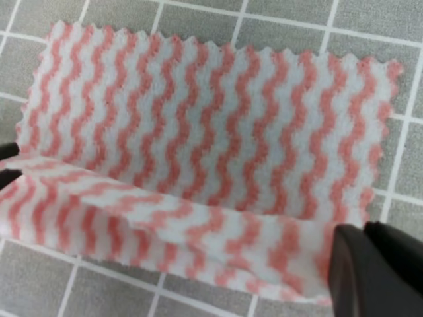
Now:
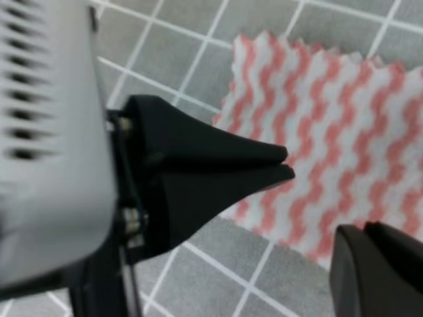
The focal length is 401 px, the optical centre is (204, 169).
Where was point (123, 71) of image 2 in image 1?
out of view
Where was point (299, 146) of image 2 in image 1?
[106, 120]
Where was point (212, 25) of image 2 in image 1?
[9, 20]
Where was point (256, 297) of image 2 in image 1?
[86, 269]
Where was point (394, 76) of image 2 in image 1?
[175, 47]
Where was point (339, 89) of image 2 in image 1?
[132, 64]
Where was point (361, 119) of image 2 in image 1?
[155, 87]
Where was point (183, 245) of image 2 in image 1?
[7, 239]
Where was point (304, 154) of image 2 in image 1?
[111, 126]
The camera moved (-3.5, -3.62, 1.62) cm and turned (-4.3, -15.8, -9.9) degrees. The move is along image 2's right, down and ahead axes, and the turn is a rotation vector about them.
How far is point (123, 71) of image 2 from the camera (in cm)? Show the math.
Same point in image 1: out of view, so can't triangulate
Estimated depth ≈ 26.8 cm
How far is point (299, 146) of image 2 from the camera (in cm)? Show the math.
Same point in image 1: (106, 120)
Lens distortion: small
With the camera's turn undone = (106, 120) rotated by (4.3, 15.8, 9.9) degrees = (230, 84)
Parallax in x = 230 - 299 = -69 px
Pixels from centre = 230 - 204 = 26 px
Depth = (focal length · move right - pixels from centre · move ahead) / parallax = (401 · (-3.5) - 26 · 1.62) / (-69) = (-1403.5 - 42.12) / (-69) = -1445.62 / (-69) = 21.0 cm
